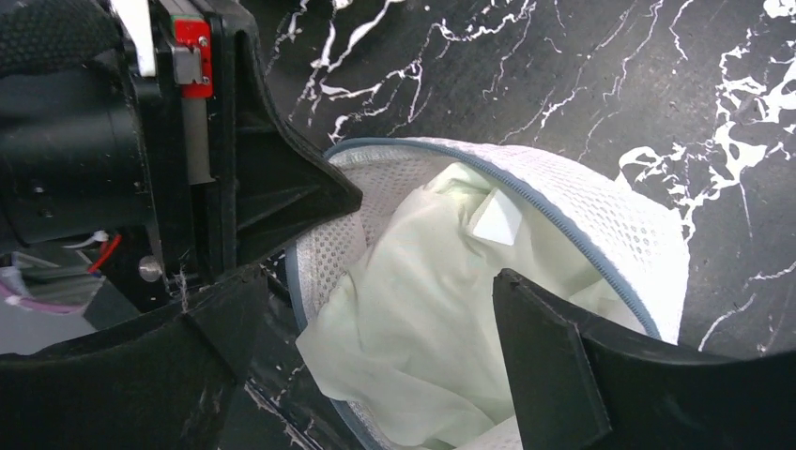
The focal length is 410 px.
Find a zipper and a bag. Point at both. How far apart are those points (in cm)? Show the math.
Zipper: pixel (528, 194), depth ≈ 13.9 cm
Bag: pixel (476, 208), depth ≈ 15.6 cm
Gap across the image ≈ 1.5 cm
Depth gap = 15.6 - 13.9 = 1.7 cm
Distance = sqrt(gap across the image^2 + depth gap^2) = sqrt(1.5^2 + 1.7^2) = 2.3 cm
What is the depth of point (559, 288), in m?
0.169
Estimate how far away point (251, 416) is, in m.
0.291
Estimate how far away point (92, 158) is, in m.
0.113
